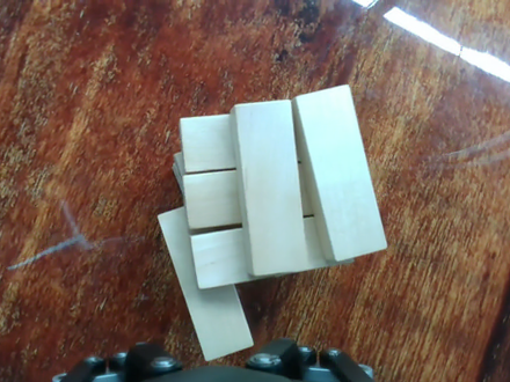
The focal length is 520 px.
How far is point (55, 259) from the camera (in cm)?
31.3
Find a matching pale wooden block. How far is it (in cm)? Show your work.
Position in the image: (339, 186)
Edges: (316, 91), (355, 256)
Size in pixels = √((355 − 316)² + (256 − 91)²) = 170 px
True size ≈ 7.4 cm
Depth = focal length × true size ÷ size in pixels = 520 × 7.4 ÷ 170 = 22.6 cm
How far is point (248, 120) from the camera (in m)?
0.226
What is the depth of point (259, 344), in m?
0.329
